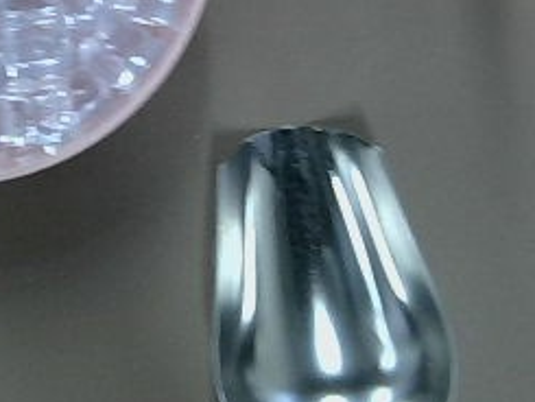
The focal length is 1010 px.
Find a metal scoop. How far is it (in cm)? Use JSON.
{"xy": [333, 346], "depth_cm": 42.4}
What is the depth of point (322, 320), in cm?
42.6
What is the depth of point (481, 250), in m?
0.451
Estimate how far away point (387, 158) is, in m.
0.454
